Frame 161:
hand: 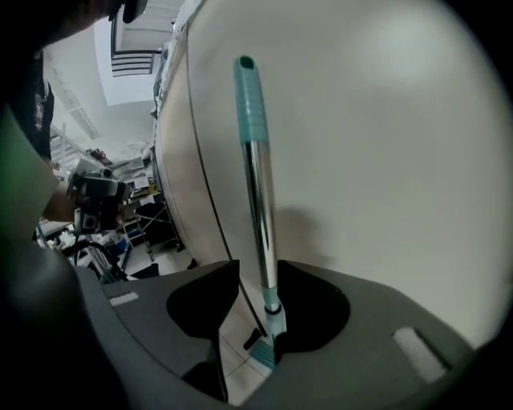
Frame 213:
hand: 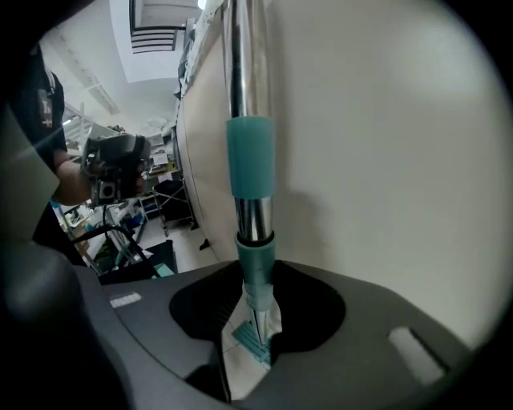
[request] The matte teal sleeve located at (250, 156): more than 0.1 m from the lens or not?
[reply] No
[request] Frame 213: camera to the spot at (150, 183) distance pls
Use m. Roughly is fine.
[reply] About 2.2 m
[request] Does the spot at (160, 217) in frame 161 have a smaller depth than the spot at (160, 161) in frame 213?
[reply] Yes
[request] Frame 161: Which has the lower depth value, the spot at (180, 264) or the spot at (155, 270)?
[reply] The spot at (155, 270)
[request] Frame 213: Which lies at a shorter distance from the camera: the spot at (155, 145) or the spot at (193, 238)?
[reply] The spot at (193, 238)
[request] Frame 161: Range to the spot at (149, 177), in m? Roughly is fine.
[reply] About 2.1 m
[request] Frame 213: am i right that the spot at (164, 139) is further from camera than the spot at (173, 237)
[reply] Yes
